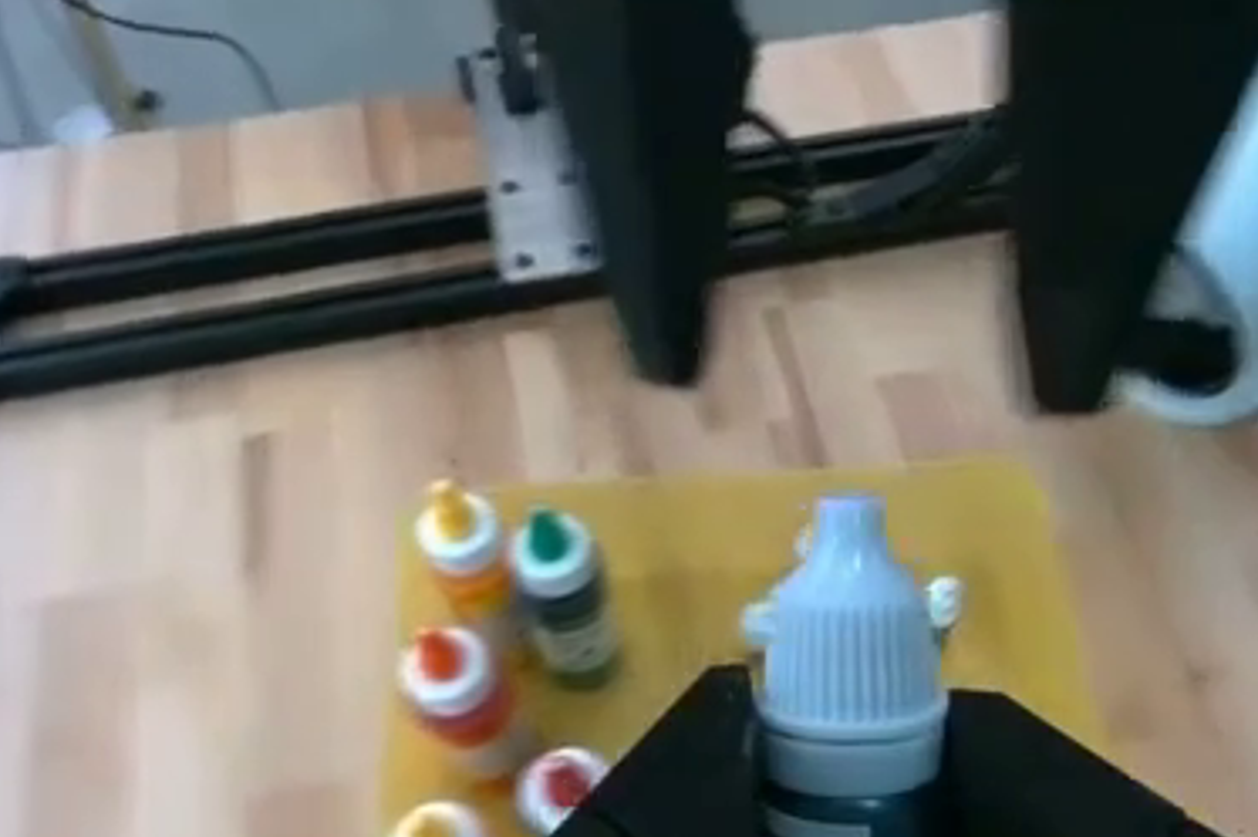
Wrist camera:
What width must the gripper clear to close on the small bottle at (x=554, y=545) in centimeters? Format: JSON
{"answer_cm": 3.0}
Tell me how far into the scene the small bottle at (x=554, y=545) sits, measured from the camera. I need it in centimeters. Format: JSON
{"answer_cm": 38.1}
